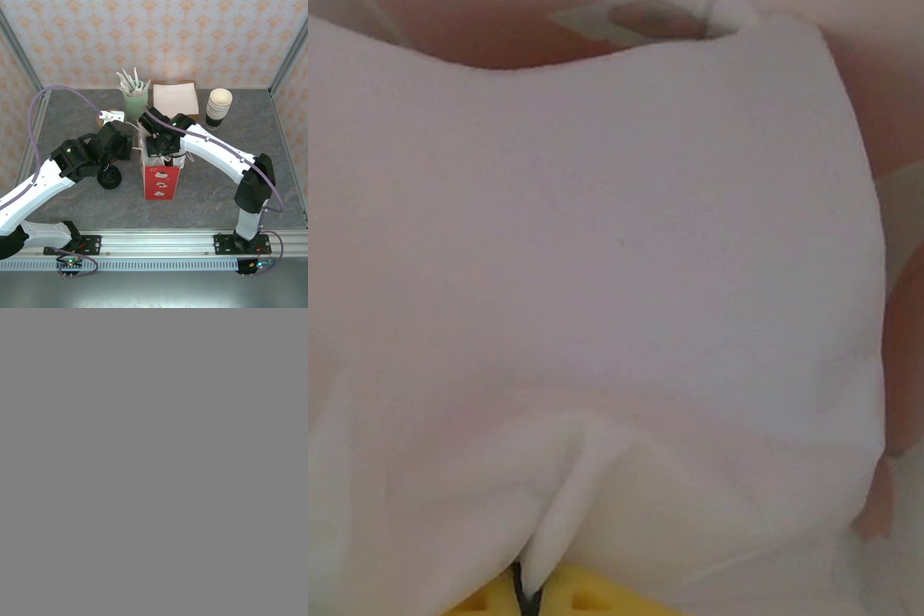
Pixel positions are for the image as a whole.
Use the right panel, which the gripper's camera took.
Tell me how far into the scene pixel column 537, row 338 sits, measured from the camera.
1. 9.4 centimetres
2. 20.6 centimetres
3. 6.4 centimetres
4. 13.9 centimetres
1
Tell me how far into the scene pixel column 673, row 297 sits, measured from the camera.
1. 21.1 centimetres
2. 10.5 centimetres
2
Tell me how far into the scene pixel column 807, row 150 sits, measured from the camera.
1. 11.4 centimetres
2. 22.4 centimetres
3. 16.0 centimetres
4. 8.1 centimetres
1
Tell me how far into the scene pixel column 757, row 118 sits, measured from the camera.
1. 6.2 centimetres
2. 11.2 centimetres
2
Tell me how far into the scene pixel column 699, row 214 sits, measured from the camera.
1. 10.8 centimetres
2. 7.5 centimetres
1
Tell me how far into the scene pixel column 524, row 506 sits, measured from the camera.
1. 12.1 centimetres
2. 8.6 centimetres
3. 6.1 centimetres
2
